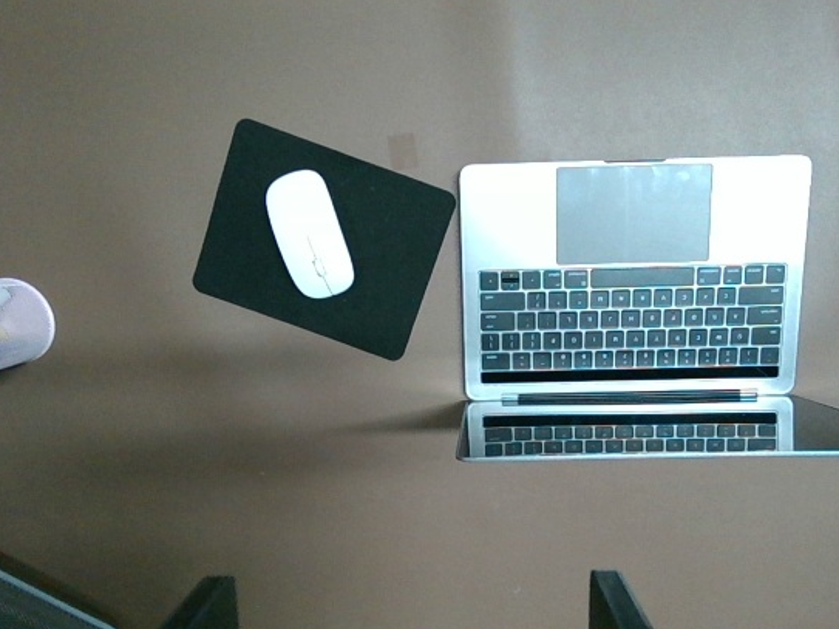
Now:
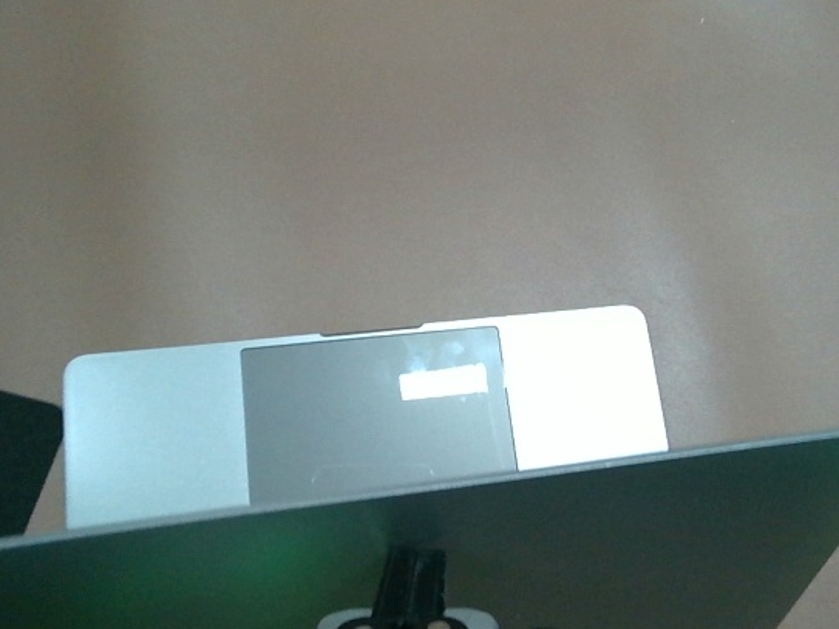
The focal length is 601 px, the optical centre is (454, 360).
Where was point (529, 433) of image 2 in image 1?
[719, 233]
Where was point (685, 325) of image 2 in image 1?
out of view
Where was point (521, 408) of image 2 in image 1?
[718, 219]
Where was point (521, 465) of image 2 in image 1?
[710, 254]
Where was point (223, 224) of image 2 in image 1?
[548, 81]
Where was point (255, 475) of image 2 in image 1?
[559, 243]
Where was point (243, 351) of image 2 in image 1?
[557, 169]
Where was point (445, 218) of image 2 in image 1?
[691, 84]
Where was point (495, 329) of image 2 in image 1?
[710, 166]
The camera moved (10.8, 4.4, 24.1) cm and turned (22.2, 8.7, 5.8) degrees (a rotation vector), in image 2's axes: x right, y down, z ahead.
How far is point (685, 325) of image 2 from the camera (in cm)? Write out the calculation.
Same point in image 1: out of view, so can't triangulate
Estimated depth ~ 34.3 cm
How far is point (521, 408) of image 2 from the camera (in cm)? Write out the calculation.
Same point in image 1: (718, 219)
Lens distortion: small
Corrected for the turn = (718, 219) rotated by (-22.2, -8.7, -5.8) degrees = (607, 437)
Parallax in x = 607 - 521 = 86 px
Pixels from centre = 607 - 454 = 153 px
Depth = (focal length * move right - pixels from centre * move ahead) / parallax = (601 * 10.8 - 153 * 24.1) / 86 = (6490.8 - 3687.3) / 86 = 2803.5 / 86 = 32.6 cm
